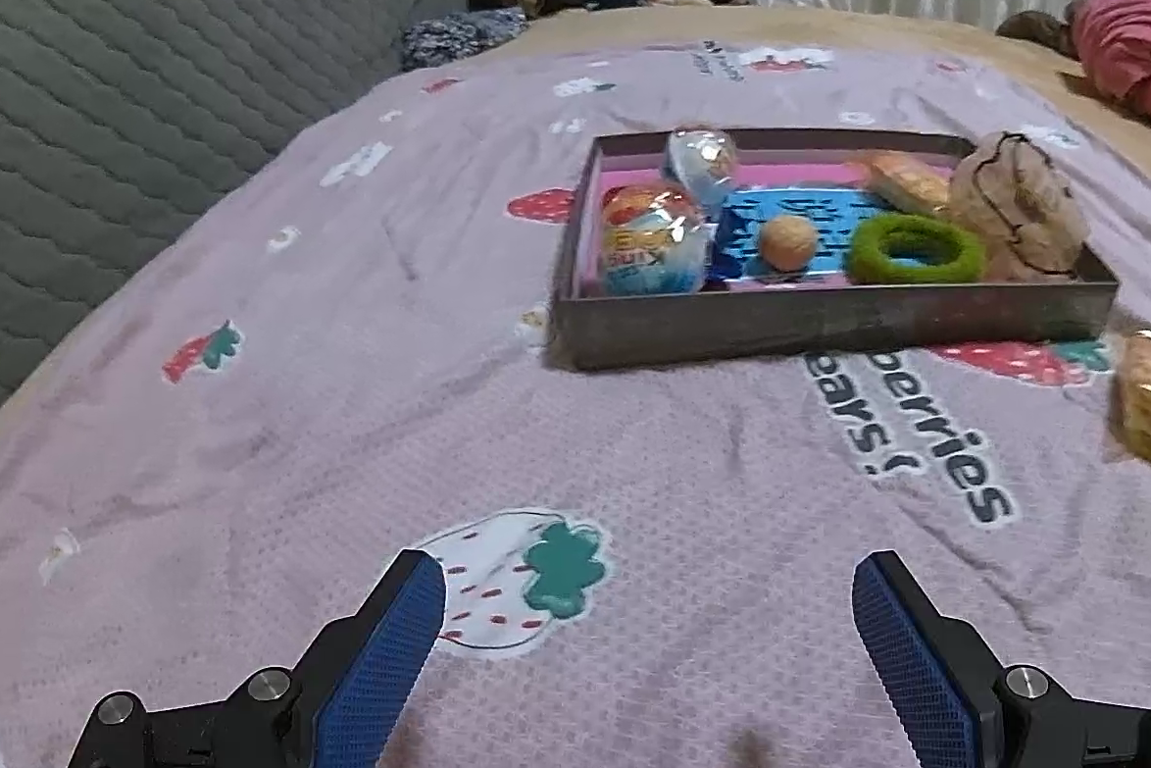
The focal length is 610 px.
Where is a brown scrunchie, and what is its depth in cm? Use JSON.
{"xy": [1017, 204], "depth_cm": 30.3}
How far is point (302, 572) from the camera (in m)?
0.19
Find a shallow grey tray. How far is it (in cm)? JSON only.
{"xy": [821, 317], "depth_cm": 27.4}
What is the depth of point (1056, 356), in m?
0.27
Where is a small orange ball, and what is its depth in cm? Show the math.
Pixel: (786, 240)
Opposite edges: (757, 242), (817, 246)
Size in pixels = sqrt((817 - 757)^2 + (246 - 242)^2) = 60 px
Real size ≈ 3.3 cm
Depth = focal length * real size / size in pixels = 610 * 3.3 / 60 = 33.5 cm
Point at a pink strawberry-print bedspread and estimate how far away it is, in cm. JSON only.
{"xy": [487, 430], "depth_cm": 24.6}
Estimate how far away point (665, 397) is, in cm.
26.5
